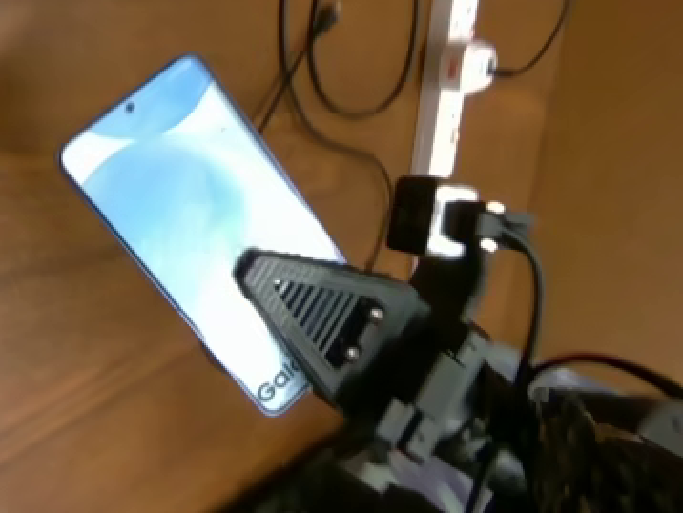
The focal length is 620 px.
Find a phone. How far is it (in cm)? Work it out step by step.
Location: (172, 170)
Edges: (160, 289), (291, 184)
Size in the image = √((291 - 160)² + (289 - 184)²) = 168 px
True size ≈ 7.5 cm
Depth = focal length · true size / size in the image = 620 · 7.5 / 168 = 27.7 cm
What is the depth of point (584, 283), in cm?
98.0
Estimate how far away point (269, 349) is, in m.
0.287
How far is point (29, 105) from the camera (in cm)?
34.3
